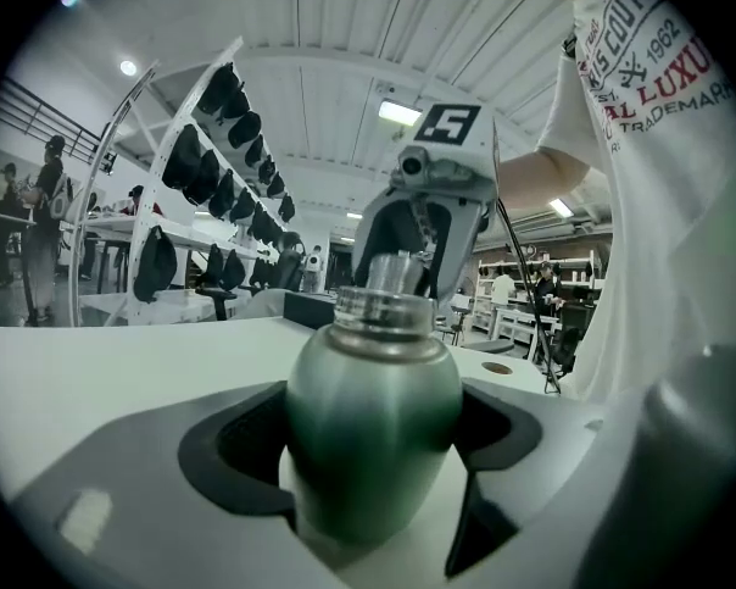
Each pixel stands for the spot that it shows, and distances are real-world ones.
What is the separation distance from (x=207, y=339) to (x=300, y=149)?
11.076 ft

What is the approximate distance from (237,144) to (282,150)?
237.6 cm

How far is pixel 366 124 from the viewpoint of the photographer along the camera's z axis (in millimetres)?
1862

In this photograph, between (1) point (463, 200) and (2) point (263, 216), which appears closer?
(1) point (463, 200)

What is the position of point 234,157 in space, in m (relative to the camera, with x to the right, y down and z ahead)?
(-0.895, -0.908, 0.890)

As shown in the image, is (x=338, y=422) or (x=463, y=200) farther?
(x=463, y=200)

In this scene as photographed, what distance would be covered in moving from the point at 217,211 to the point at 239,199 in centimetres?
22.2

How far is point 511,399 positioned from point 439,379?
1.39 inches

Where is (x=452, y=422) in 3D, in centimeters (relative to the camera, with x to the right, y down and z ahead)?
(3.9, 6.0, 7.1)

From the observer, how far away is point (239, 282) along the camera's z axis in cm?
106.5

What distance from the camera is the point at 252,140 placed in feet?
2.73

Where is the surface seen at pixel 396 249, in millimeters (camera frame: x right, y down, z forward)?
(32, -51, 202)

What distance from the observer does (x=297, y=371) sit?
0.269ft

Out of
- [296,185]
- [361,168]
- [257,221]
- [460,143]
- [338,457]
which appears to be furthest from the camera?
[296,185]

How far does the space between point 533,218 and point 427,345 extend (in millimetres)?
5126

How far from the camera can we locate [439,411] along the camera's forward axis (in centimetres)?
6.8

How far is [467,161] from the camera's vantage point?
0.12m

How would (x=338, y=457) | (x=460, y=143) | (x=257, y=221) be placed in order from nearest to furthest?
(x=338, y=457) < (x=460, y=143) < (x=257, y=221)

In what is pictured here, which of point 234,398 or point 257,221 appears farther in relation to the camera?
point 257,221

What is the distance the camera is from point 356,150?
241.4cm

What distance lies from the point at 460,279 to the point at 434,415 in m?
0.10

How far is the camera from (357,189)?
344.6 centimetres

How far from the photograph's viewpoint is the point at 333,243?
4333 millimetres
